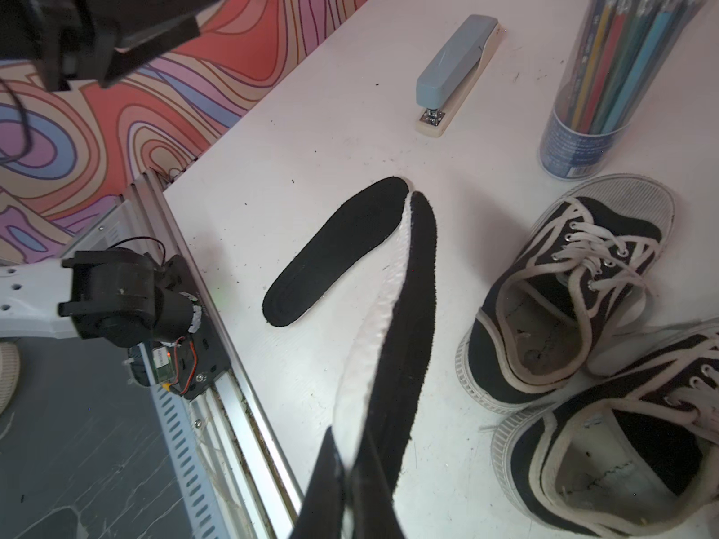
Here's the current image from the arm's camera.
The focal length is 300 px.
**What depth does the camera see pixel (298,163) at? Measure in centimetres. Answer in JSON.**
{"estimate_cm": 46.2}

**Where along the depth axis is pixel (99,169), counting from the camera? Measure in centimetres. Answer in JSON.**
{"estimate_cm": 50.9}

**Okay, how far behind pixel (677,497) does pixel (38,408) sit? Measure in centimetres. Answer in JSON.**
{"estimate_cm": 24.4}

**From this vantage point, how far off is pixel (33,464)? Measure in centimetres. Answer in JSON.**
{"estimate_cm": 41.1}

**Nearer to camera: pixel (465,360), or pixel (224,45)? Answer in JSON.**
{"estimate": "pixel (465,360)"}

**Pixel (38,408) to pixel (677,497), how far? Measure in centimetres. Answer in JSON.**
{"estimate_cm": 72.6}

